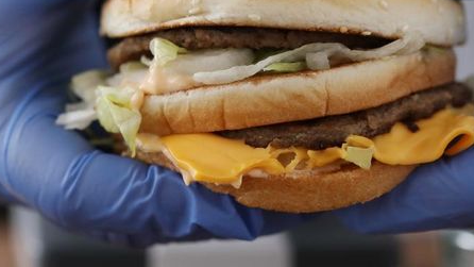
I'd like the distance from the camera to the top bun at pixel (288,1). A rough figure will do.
~17 in

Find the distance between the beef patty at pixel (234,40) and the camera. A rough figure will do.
~17 in

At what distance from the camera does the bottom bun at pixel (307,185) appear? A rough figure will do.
~17 in

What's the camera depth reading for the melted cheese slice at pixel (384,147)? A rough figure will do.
~17 in

